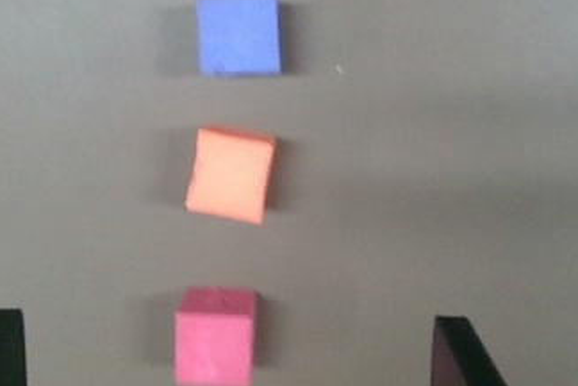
What gripper opening do I need for the orange block at column 229, row 174, in inches?
Answer: 2.5
How far does the camera sit from the pinkish-red cube at column 214, row 340, in inches?
Answer: 21.7
What's the 3D distance the pinkish-red cube at column 214, row 340 to the purple-blue cube at column 236, row 34, in inches?
Answer: 9.6
